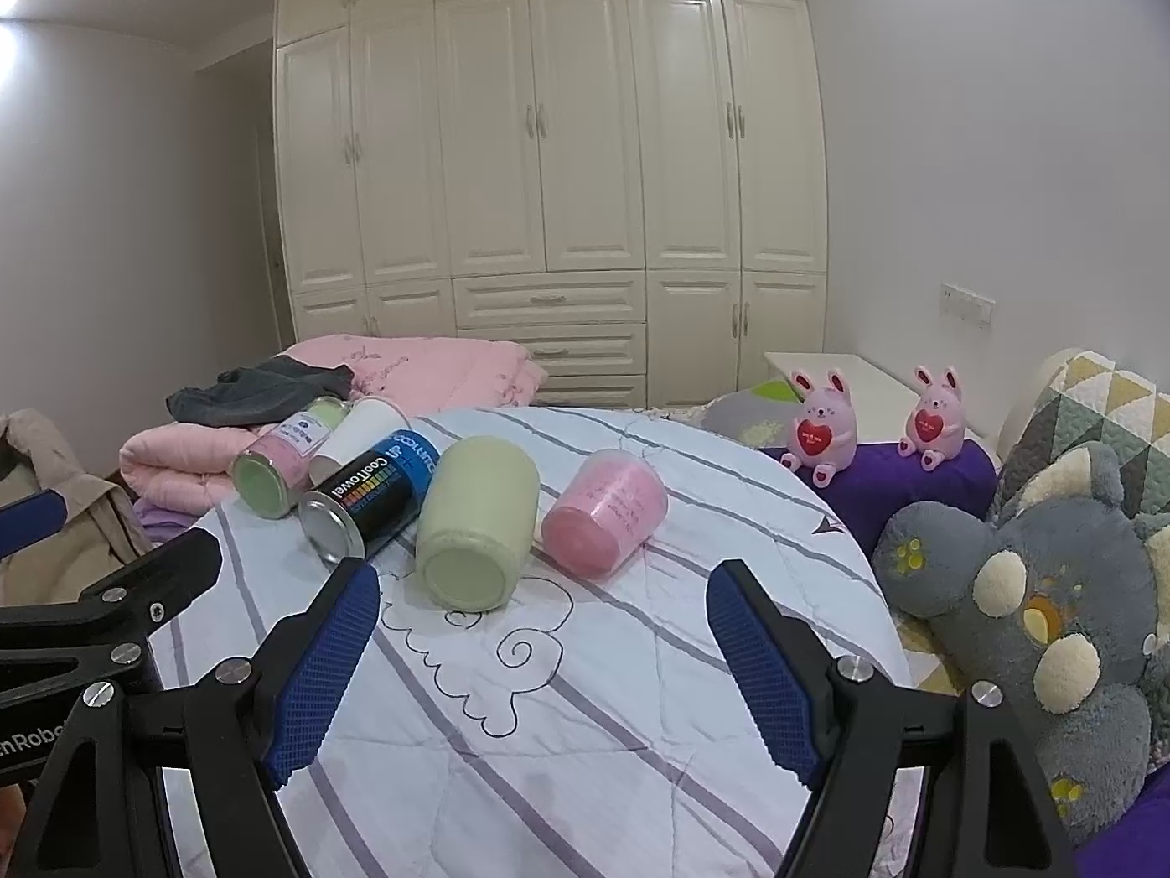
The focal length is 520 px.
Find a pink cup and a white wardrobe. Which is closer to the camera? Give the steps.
Pink cup: pixel (613, 502), depth ~ 31.1 cm
White wardrobe: pixel (547, 127), depth ~ 177.7 cm
Comparison: 31.1 < 177.7
Answer: pink cup
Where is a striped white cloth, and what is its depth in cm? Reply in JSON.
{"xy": [556, 767], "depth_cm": 19.2}
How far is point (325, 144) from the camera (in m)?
1.868
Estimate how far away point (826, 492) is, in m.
0.672
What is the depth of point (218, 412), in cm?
103.6
